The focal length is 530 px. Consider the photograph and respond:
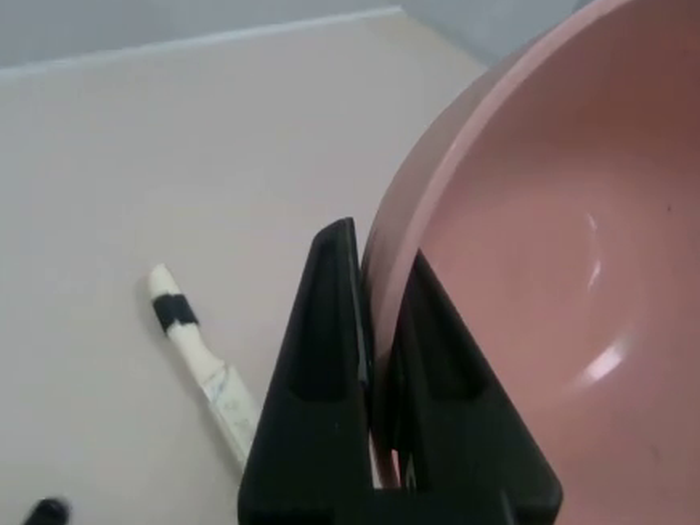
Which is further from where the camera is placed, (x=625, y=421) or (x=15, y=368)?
(x=15, y=368)

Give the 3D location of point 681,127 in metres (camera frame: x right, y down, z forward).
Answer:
(0.086, -0.035, 0.141)

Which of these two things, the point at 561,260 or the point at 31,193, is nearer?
the point at 561,260

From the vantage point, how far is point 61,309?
0.346 metres

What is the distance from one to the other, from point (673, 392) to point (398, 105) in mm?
560

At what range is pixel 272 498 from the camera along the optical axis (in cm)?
6.4

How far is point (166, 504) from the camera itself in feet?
0.926

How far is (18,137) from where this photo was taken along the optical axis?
0.448 m

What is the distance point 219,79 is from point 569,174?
1.735ft

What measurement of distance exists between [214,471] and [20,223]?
0.243 metres

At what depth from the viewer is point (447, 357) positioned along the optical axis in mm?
85

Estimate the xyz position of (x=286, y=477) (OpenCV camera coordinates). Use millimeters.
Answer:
(-8, 27, 66)

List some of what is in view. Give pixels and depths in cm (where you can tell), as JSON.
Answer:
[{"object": "pink bowl", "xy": [617, 248], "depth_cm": 16.1}, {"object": "black band", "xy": [175, 312]}]

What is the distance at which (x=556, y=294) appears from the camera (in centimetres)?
16.0

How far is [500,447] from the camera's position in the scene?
0.069 m

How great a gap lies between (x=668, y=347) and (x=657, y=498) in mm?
44

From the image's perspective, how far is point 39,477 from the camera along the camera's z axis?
274mm

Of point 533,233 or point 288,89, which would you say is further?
point 288,89
